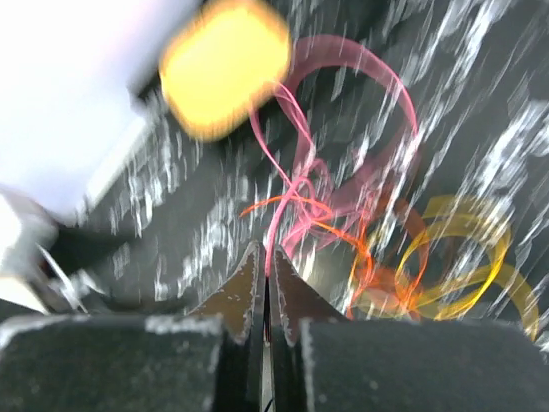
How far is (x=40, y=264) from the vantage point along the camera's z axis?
0.255 meters

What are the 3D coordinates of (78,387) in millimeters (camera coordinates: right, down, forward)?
(-16, 14, 31)

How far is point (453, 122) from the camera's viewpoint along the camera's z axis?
0.530m

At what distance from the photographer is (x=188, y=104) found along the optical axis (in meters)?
0.629

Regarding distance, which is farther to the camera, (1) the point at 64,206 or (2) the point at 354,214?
(1) the point at 64,206

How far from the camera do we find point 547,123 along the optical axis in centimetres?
49.2

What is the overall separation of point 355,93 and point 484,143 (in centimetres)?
19.3

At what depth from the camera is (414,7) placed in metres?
0.600

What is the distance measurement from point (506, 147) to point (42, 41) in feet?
2.096

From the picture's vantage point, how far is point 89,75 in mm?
606

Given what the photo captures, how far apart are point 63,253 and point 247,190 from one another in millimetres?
306

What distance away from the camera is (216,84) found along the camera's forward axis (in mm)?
628

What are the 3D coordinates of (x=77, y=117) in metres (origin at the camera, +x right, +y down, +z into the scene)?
(-0.322, -0.145, 0.631)

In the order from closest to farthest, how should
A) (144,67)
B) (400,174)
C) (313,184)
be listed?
(400,174) → (313,184) → (144,67)

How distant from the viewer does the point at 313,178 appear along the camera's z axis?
570mm

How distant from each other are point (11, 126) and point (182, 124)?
253mm

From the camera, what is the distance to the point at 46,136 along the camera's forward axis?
0.612 meters

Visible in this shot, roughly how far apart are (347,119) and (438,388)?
575mm

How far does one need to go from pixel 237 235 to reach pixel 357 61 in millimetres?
325

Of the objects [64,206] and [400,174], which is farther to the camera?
[64,206]

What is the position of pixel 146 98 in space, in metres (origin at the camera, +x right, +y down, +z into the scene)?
(-0.219, -0.184, 0.664)

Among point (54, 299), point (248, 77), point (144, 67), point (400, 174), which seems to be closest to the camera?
point (54, 299)

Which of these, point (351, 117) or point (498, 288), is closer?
point (498, 288)
